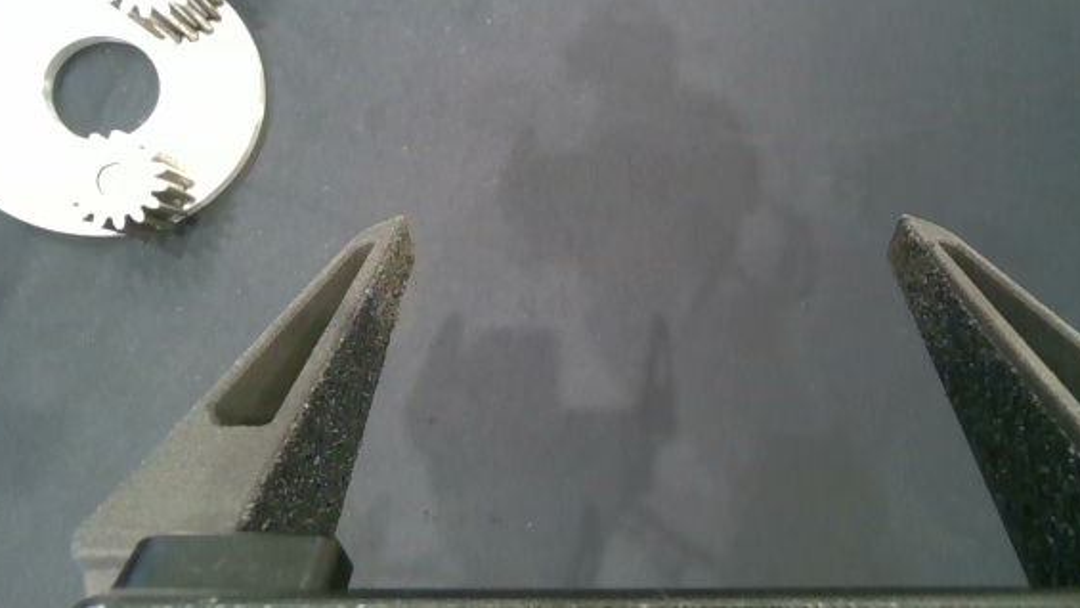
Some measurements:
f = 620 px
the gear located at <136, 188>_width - 0.045m
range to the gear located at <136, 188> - 0.279m
